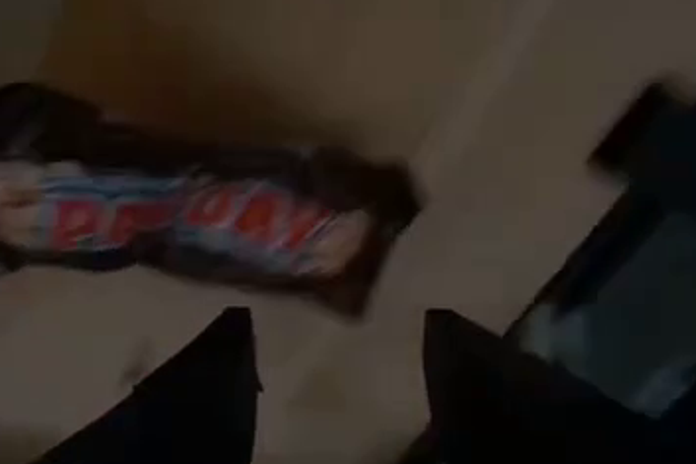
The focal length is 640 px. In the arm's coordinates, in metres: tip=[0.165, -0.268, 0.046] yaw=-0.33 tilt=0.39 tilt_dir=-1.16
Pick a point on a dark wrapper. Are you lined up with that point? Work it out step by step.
Dark wrapper: pixel (152, 218)
Going straight down, the gripper lands at: (289, 216)
Offset right in the picture ~ -0.029 m
Offset up in the picture ~ 0.004 m
Picture right, in the arm's axes = (cos(yaw), sin(yaw)) = (cos(-0.33), sin(-0.33)) = (0.946, -0.324)
Picture up, in the arm's axes = (-sin(yaw), cos(yaw)) = (0.324, 0.946)
Move = offset right * picture right + offset up * picture up = -0.029 * (0.946, -0.324) + 0.004 * (0.324, 0.946) = (-0.026, 0.013) m
New position = tip + move = (0.165, -0.268) + (-0.026, 0.013) = (0.139, -0.255) m
Distance to move = sqrt((-0.026)**2 + 0.013**2) = 0.029 m
Lined up (within 0.02 m)? 0.029 >= 0.02, so no
